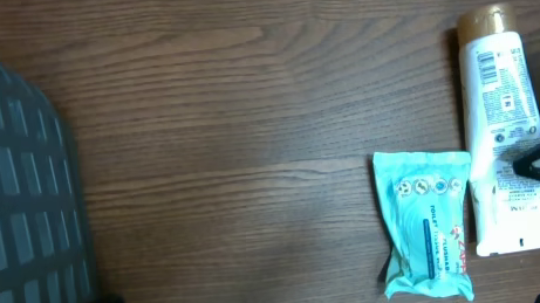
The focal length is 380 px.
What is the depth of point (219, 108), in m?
0.328
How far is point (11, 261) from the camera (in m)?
0.193
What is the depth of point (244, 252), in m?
0.328
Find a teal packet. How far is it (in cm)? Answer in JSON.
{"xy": [421, 178], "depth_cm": 32.4}
